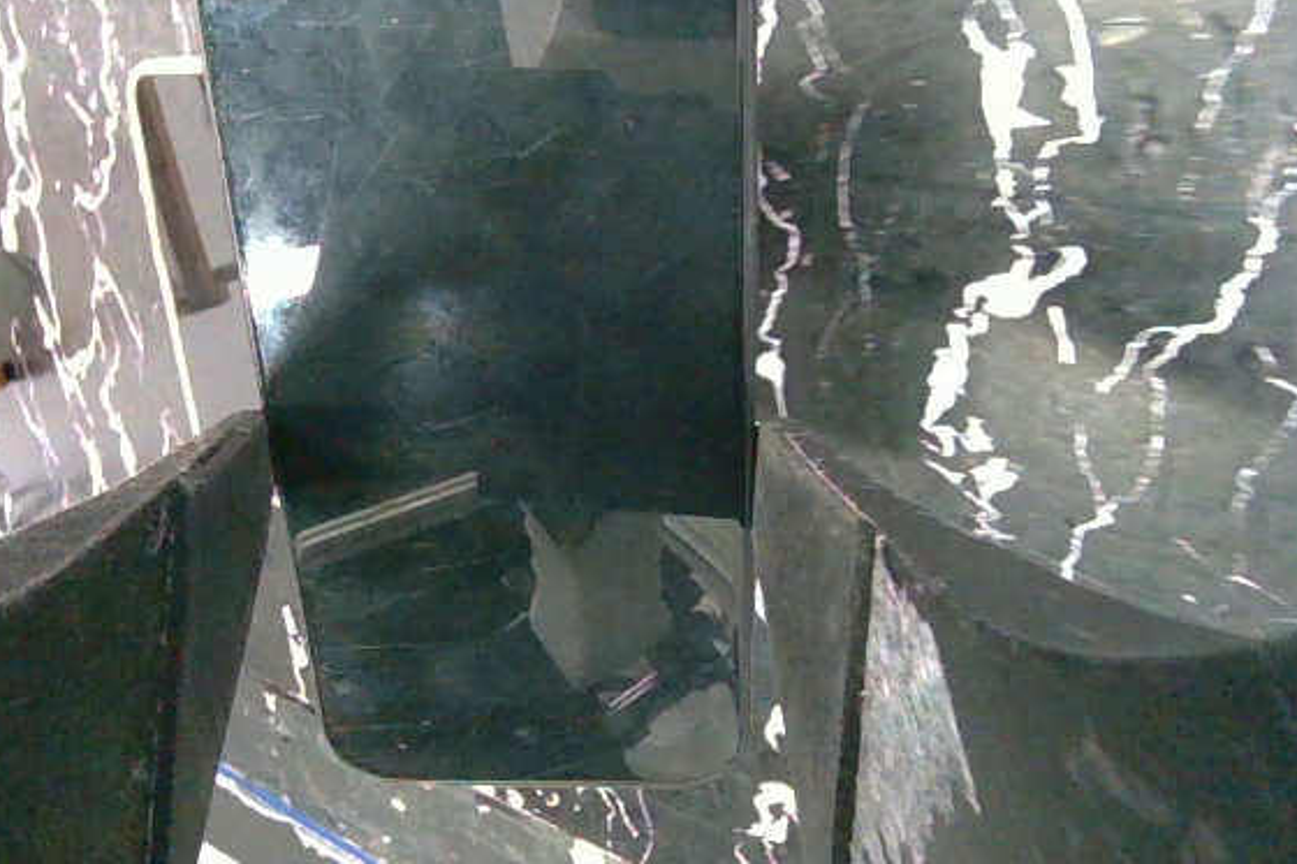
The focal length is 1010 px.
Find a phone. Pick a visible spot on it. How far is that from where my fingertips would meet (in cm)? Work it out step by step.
Where the fingertips would meet: pixel (513, 437), depth ≈ 14.9 cm
Phone: pixel (480, 12), depth ≈ 12.8 cm
Forward = object depth − fingertip depth = 12.8 − 14.9 = -2.1 cm
Right of the fingertips ≈ -0.3 cm
Down from the fingertips ≈ -5.7 cm
Distance = √(forward² + right² + down²) = √((-2.1)² + (-0.3)² + (-5.7)²) = 6.1 cm
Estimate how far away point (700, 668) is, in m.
0.157
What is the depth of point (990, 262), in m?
0.197
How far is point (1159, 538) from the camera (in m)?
0.193
